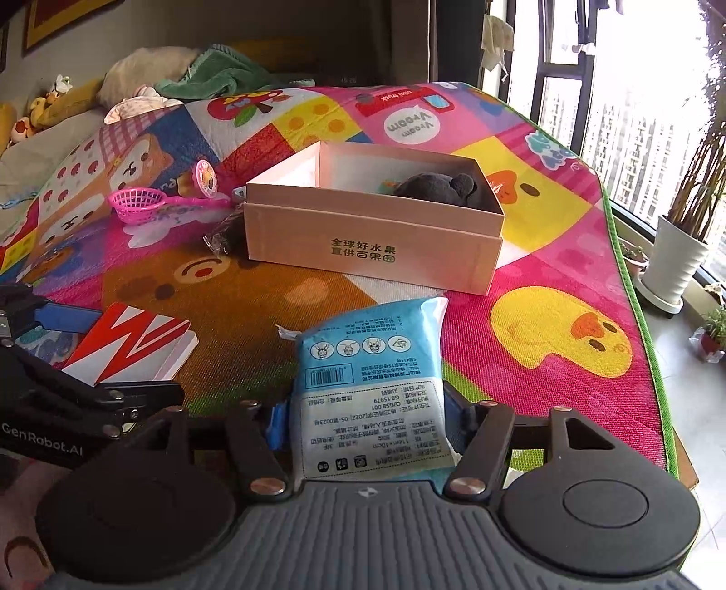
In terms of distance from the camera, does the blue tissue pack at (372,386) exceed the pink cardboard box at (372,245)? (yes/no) No.
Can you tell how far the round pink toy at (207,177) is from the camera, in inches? I'd estimate 15.4 inches.
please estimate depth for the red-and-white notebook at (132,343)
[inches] It's about 6.9 inches away.
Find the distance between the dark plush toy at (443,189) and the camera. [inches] Roughly 10.1 inches.
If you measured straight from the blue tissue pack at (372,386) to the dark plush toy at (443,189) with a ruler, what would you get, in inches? Best guess: 7.9 inches.
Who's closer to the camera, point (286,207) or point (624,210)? It's point (286,207).
